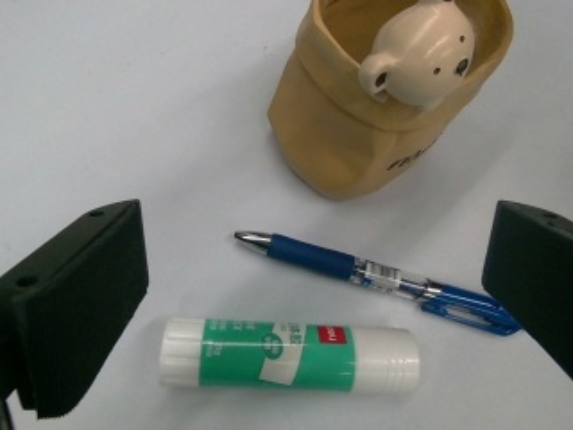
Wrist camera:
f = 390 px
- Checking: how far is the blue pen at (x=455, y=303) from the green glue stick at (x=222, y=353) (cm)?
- Estimated: 11 cm.
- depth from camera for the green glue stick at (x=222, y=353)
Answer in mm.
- Approximately 138 mm.
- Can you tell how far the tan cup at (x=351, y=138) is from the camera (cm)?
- It's 15 cm away.
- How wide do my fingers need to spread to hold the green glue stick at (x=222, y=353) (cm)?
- That'd be about 2 cm.
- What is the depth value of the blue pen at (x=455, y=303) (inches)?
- It's 7 in away.
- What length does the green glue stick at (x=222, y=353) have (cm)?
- About 9 cm, I think.
